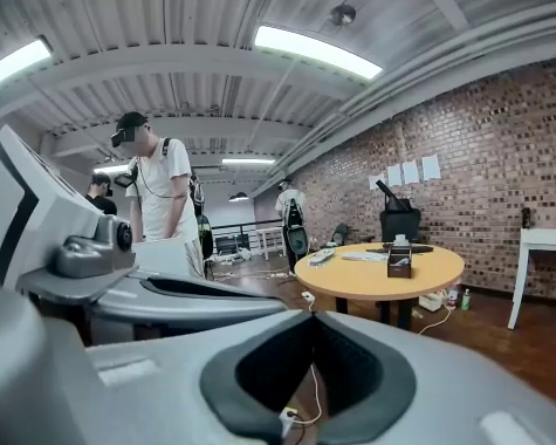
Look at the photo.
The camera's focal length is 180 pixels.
[INFO] proximity winner the person located at x=158, y=199 vs the table located at x=359, y=279: the table
[INFO] greater camera distance (point x=416, y=138, point x=324, y=200): point x=324, y=200
[INFO] foreground pick, point x=232, y=110 vs point x=437, y=90: point x=437, y=90
[INFO] est. distance the person located at x=158, y=199 to the table located at x=359, y=279: 1.14 m
[INFO] greater camera distance (point x=231, y=238, point x=478, y=205): point x=231, y=238
[INFO] camera-to-point x=242, y=83 distance: 2.20 m
